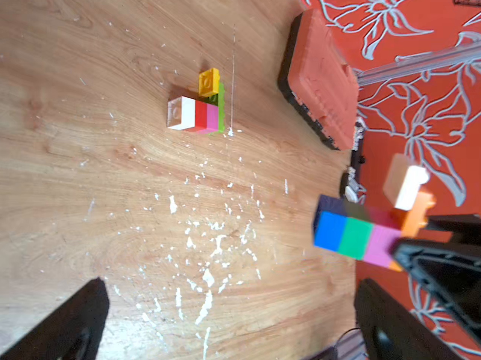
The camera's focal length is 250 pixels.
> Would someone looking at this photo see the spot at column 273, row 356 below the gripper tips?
Yes
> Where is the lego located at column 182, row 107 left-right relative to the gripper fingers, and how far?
Left by 2.2in
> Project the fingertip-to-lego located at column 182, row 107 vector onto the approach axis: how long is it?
About 8.8in
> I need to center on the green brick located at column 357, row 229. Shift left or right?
Right
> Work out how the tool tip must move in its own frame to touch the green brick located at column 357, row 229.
Right by 4.1in; down by 2.3in; forward by 3.6in
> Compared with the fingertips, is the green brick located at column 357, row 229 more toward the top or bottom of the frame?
Top
